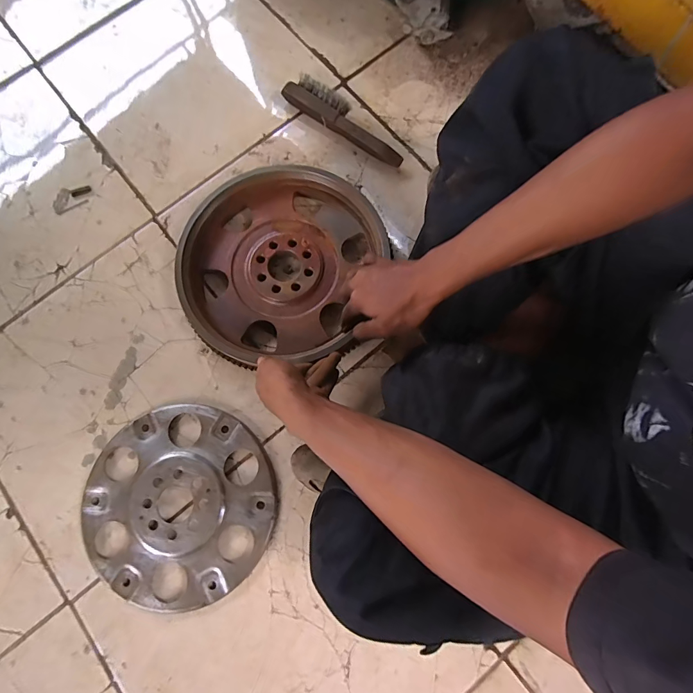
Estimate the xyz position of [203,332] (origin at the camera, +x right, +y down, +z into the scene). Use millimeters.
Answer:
(-203, -21, 539)

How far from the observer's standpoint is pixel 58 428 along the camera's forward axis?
0.56 metres

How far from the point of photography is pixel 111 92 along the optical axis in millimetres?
669

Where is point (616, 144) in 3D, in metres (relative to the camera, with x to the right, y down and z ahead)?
(0.209, -0.156, 0.293)

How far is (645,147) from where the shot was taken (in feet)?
0.92

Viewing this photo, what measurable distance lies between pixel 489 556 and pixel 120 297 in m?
0.61

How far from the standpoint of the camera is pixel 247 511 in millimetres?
519

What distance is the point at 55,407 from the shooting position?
22.18 inches

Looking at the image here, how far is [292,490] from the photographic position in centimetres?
53.4

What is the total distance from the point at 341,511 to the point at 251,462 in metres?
0.24

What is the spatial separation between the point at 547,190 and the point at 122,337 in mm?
590

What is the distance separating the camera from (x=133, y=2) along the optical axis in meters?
0.71

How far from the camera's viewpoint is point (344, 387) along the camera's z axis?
56.2 centimetres

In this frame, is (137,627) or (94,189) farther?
(94,189)

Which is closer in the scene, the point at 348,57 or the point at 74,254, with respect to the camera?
the point at 74,254

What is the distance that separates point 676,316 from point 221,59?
0.79 metres

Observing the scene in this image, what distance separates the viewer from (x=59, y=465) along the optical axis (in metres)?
0.55

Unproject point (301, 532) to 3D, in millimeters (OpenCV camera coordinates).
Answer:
(-61, 257, 520)

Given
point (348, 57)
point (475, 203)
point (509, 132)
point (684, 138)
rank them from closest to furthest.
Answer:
point (684, 138) < point (509, 132) < point (475, 203) < point (348, 57)

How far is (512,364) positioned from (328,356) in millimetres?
227

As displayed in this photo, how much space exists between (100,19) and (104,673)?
1.06 m

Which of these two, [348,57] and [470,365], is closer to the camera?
[470,365]

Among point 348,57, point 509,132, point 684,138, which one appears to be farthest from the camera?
point 348,57
